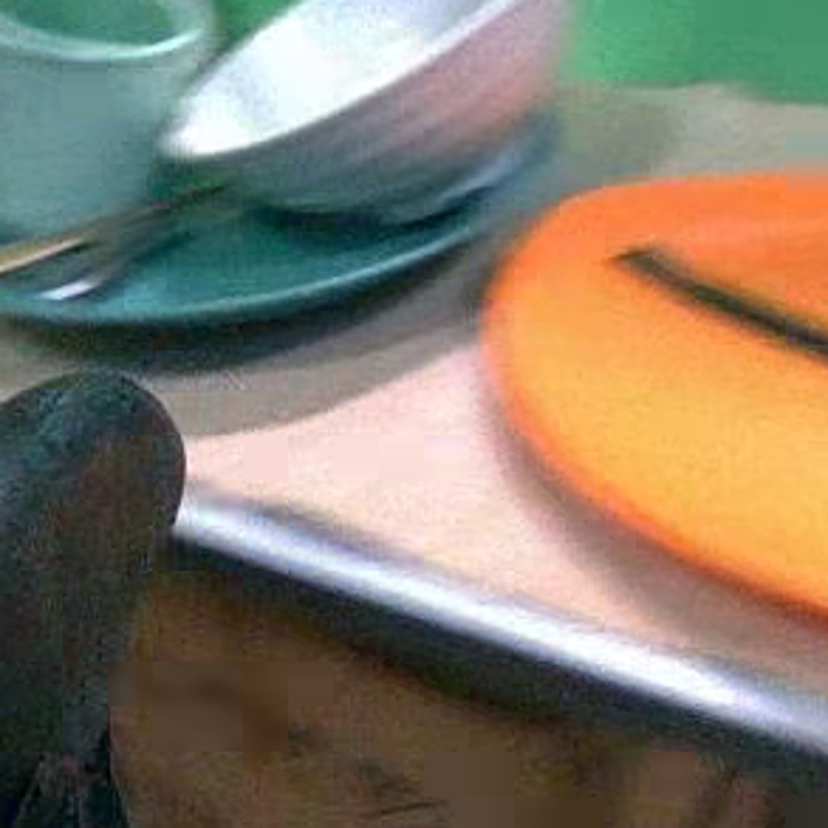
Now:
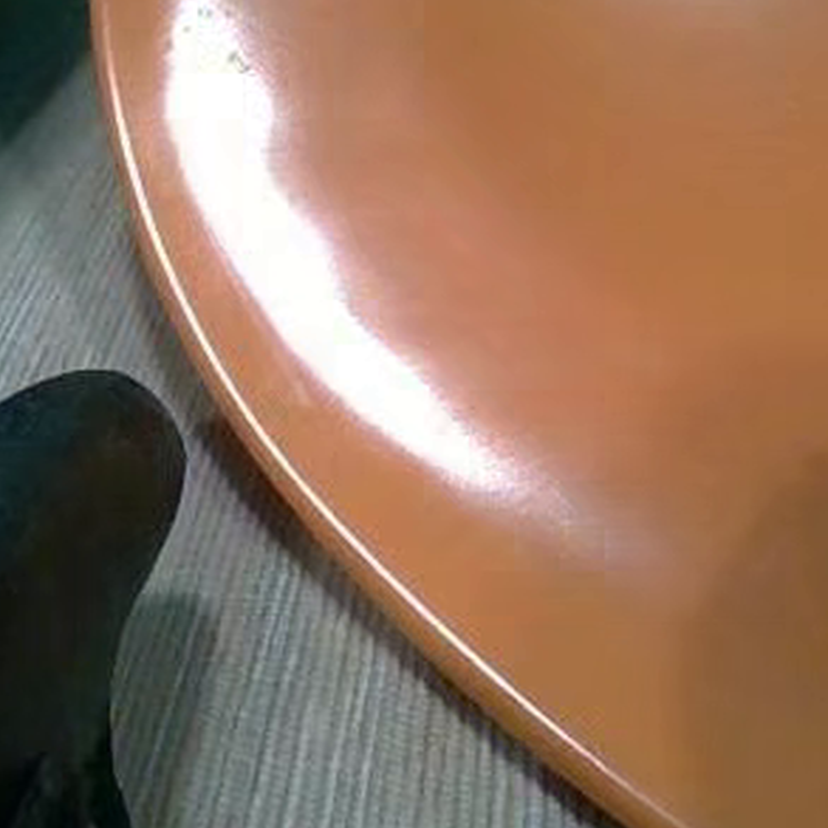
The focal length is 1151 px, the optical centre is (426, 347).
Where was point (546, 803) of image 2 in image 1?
[665, 564]
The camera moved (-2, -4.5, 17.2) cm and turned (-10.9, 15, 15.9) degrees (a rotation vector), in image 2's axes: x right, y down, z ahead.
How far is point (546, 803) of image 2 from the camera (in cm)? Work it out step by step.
In image 1: (665, 564)
Lens distortion: small
Without the rotation = (665, 564) rotated by (10.9, -15, -15.9) degrees = (380, 312)
Parallax in y = 312 - 803 = -491 px
Pixels from centre = 312 - 347 = -35 px
Depth = (focal length * move down - pixels from centre * move ahead) / parallax = (1151 * (-4.5) - (-35) * 17.2) / (-491) = (-5179.5 - (-602)) / (-491) = -4577.5 / (-491) = 9.3 cm
